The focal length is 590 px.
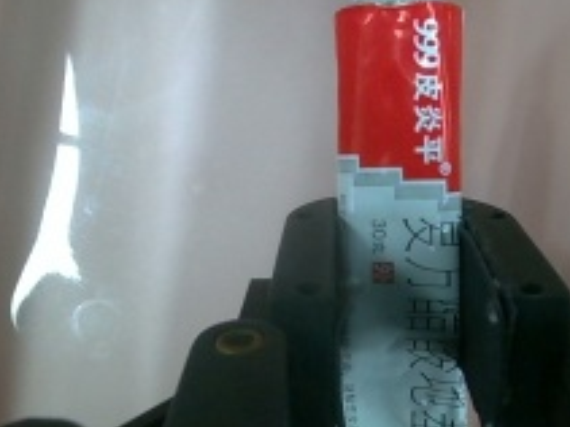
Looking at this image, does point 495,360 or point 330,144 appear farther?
point 330,144

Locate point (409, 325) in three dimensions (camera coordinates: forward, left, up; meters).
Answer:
(0.094, -0.020, -0.018)

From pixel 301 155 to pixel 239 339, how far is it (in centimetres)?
14.2

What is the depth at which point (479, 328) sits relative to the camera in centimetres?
8.3

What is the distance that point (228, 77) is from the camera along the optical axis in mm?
208

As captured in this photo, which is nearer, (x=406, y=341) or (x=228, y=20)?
(x=406, y=341)

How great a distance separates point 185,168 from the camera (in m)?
0.21

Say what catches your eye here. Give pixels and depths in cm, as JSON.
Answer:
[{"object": "ointment tube", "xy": [390, 144], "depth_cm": 9.4}]

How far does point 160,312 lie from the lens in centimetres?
21.3

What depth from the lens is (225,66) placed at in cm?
20.7

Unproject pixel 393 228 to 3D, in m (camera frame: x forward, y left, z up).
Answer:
(0.094, -0.018, -0.002)

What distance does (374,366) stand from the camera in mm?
94

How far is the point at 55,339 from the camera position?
209 mm

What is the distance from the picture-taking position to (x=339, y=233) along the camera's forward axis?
98 mm

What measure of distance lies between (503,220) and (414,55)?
1.20 inches

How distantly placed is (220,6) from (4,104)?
0.256ft

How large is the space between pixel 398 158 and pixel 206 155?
12.5cm
